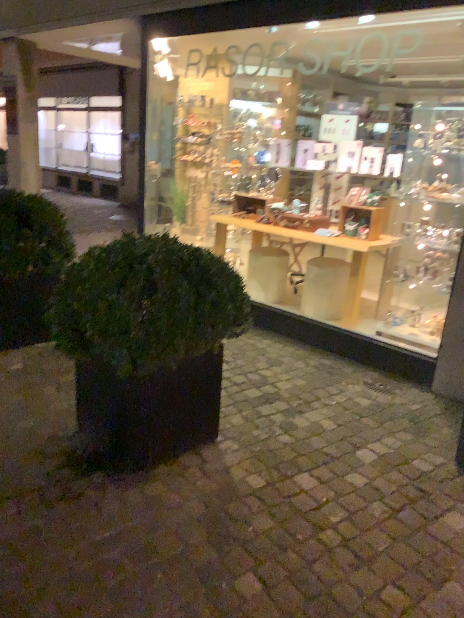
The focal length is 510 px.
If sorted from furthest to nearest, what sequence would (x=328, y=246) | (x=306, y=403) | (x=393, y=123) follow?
1. (x=328, y=246)
2. (x=393, y=123)
3. (x=306, y=403)

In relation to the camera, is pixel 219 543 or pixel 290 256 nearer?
pixel 219 543

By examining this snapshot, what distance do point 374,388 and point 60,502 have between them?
6.29ft

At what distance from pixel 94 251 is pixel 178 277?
412 mm

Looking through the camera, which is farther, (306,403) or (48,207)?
(48,207)

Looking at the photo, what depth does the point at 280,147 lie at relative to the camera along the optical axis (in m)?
4.73

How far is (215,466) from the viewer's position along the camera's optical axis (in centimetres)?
226

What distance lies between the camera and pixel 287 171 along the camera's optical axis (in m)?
4.88

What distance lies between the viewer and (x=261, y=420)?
2.67 metres

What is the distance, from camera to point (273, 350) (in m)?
3.59

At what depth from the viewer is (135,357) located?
196 cm

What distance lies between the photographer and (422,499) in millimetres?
2096

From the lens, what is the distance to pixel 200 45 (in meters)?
4.06

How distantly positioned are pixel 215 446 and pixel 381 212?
100 inches

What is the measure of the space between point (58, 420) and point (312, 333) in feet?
6.41

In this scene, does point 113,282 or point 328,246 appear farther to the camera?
point 328,246

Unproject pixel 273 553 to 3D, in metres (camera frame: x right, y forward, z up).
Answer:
(0.15, 1.78, -0.87)

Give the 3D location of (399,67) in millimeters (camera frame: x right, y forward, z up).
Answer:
(1023, 3115, 1433)

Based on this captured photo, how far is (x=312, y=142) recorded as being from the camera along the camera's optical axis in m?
4.66

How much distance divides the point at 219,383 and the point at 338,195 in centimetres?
233

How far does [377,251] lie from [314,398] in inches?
68.7

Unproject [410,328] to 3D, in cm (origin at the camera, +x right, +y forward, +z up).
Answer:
(145, 412, -21)

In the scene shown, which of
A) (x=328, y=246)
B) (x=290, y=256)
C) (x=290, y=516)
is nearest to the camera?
(x=290, y=516)
